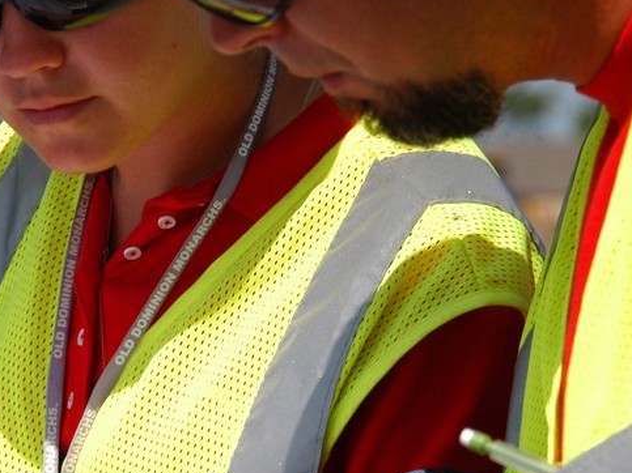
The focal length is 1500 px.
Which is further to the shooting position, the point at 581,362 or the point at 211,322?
the point at 211,322

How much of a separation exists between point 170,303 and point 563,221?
0.70m

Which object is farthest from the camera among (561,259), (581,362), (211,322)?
(211,322)

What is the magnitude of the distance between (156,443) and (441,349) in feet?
1.41

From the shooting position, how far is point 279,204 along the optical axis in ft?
7.40

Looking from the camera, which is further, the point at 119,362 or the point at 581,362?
the point at 119,362

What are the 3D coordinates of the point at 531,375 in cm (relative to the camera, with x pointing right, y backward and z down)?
(25, -170, 16)

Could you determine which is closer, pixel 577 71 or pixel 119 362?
pixel 577 71

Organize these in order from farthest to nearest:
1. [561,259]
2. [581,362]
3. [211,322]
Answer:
1. [211,322]
2. [561,259]
3. [581,362]

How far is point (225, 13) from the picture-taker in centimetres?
160

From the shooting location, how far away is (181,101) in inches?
90.6

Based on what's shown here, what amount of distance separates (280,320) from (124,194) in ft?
1.79

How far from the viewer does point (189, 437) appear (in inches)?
82.6

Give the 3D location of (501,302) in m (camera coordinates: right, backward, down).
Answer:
(0.25, -2.03, 0.09)

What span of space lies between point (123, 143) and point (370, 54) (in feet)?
2.75

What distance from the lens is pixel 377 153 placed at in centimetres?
225

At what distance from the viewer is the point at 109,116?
7.43ft

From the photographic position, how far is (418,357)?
2.01 meters

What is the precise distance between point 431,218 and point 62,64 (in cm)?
60

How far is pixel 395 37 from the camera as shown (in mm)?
1511

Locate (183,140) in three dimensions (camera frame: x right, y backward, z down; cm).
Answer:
(-21, -241, -15)

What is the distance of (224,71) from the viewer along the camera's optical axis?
2.34 meters

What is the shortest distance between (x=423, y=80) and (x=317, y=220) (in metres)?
0.69
